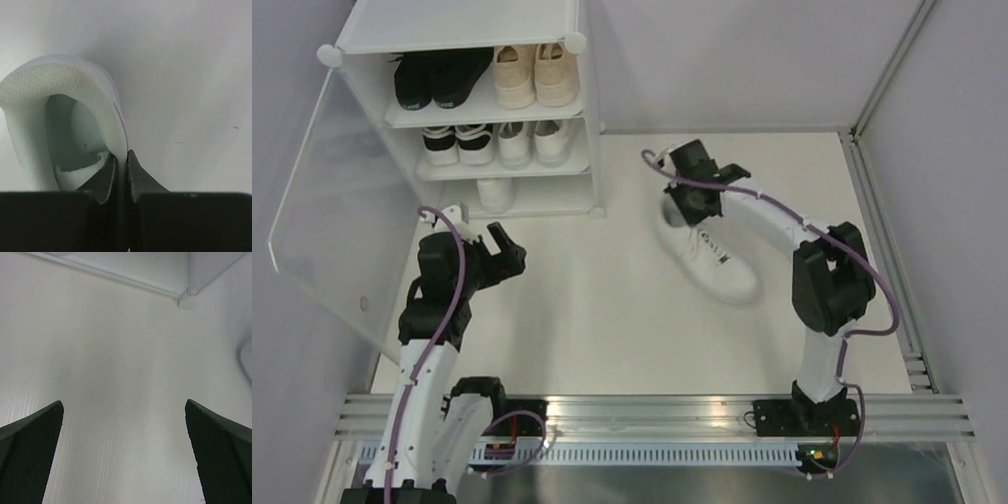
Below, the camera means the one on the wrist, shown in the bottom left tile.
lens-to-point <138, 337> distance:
35.4 cm
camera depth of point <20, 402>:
27.8 cm
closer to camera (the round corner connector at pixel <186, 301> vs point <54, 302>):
Point <54, 302>
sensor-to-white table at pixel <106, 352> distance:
33.1 cm
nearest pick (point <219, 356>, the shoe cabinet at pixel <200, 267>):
The shoe cabinet at pixel <200, 267>
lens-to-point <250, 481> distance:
7.1 cm
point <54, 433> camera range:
13.0 cm
